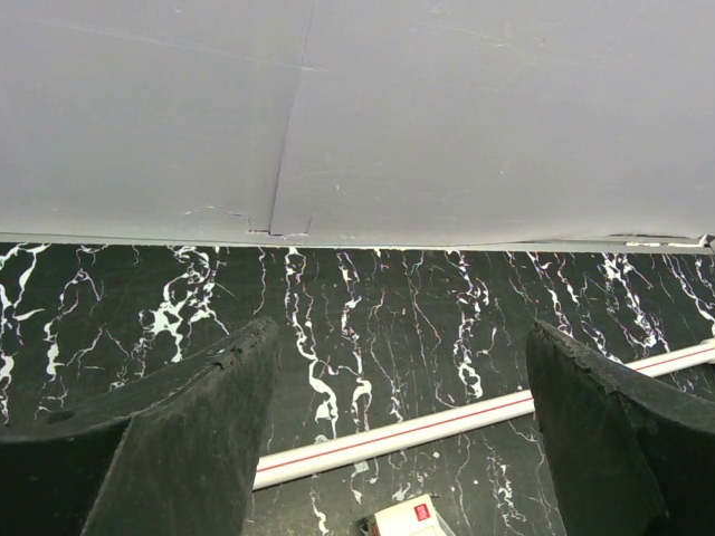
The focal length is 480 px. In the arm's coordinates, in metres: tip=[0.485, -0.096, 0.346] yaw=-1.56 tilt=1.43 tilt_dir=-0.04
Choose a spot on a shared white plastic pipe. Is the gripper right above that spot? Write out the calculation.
Shared white plastic pipe: at (307, 460)
Going straight down, the gripper lands at: (281, 481)
Gap right in the image ≈ 0.020 m
Gap up in the image ≈ 0.018 m
Image right, in the arm's axes = (cos(yaw), sin(yaw)) = (cos(-1.56), sin(-1.56)) = (0.011, -1.000)
Image up, in the arm's axes = (-sin(yaw), cos(yaw)) = (1.000, 0.011)
Move = gap right * image right + gap up * image up = 0.020 * (0.011, -1.000) + 0.018 * (1.000, 0.011) = (0.018, -0.020) m
Target = tip + move = (0.485, -0.096) + (0.018, -0.020) = (0.503, -0.116) m
Distance to move = sqrt(0.018^2 + (-0.020)^2) = 0.027 m
Lined up (within 0.02 m)? 0.027 >= 0.02, so no
